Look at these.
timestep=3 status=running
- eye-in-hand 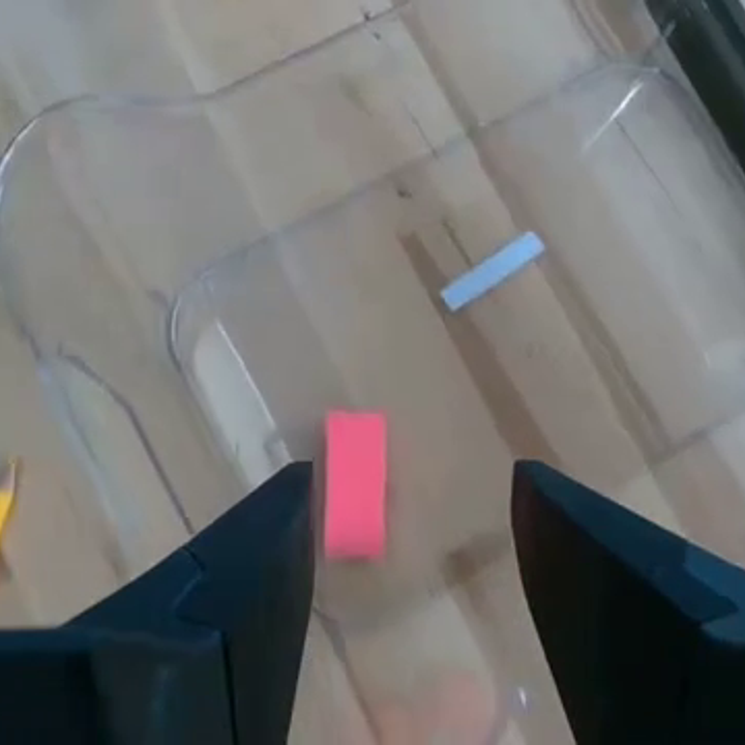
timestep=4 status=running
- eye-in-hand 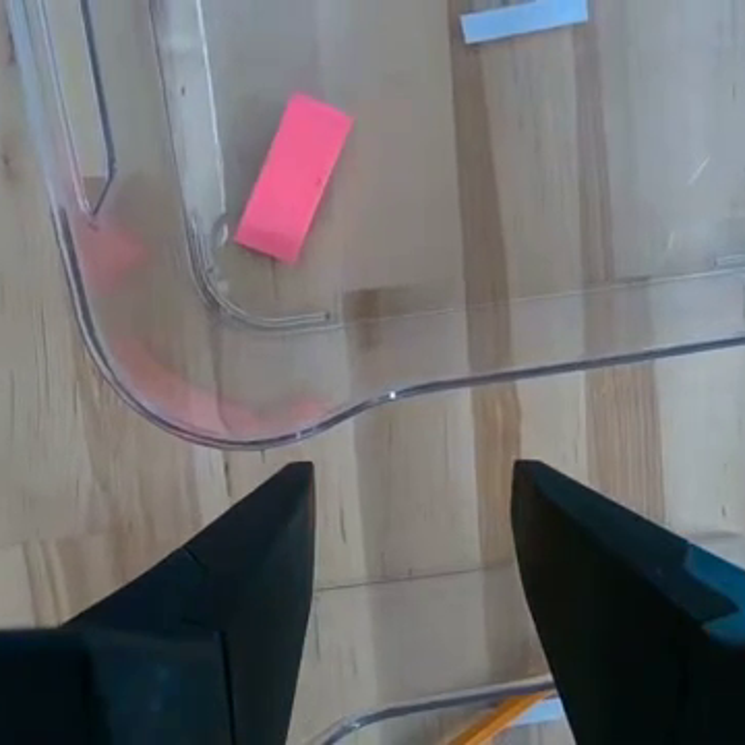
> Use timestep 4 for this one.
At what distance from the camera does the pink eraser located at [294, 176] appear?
8.6 inches
